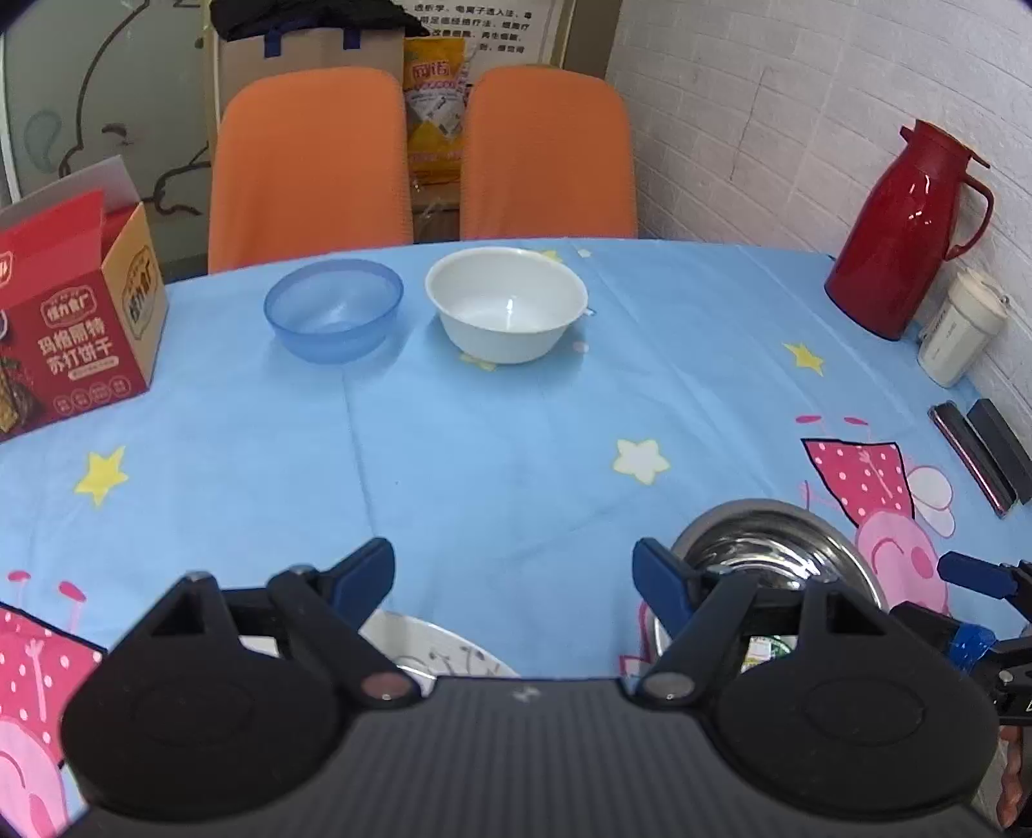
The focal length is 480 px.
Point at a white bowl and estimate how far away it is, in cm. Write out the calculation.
Location: (507, 303)
Edge pixels: (435, 305), (586, 305)
Apparent size = 586 − 435 = 151 px
Physical size ≈ 11.0 cm
Distance from the camera = focal length × physical size / apparent size = 480 × 11.0 / 151 = 35.0 cm
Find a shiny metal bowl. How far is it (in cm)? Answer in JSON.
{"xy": [779, 542], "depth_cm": 23.9}
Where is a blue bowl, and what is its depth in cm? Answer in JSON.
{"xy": [335, 309], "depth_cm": 36.1}
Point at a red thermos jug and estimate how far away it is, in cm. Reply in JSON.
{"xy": [897, 245], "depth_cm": 43.6}
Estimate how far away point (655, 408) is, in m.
0.340
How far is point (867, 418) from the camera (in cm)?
38.0
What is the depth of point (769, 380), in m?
0.389
